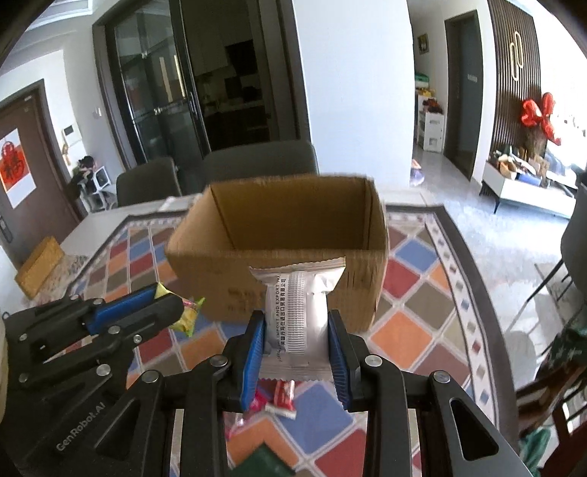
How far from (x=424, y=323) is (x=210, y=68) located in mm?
3843

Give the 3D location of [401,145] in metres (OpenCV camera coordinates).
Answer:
(0.620, -0.547, 1.177)

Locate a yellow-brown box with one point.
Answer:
(40, 271)

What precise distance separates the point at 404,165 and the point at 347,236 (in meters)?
1.159

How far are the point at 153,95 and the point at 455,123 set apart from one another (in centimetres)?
345.8

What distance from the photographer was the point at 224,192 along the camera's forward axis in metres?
0.333

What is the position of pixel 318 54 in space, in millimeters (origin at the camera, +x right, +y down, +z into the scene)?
(125, -956, 929)

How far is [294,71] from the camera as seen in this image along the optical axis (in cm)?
100.5

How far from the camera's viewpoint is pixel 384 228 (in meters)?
0.205

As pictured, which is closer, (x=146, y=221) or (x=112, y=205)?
(x=146, y=221)

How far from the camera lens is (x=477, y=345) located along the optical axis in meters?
0.221

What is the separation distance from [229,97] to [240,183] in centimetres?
350.3

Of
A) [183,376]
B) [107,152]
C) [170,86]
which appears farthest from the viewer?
[107,152]

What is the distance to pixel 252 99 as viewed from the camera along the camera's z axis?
292.1 cm

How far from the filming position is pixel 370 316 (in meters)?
0.244

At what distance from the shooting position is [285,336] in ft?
0.317

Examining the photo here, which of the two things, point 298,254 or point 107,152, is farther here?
point 107,152

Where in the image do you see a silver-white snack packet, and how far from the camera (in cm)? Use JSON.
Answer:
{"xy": [298, 311], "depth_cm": 9.9}

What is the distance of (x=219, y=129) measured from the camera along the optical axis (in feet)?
10.171
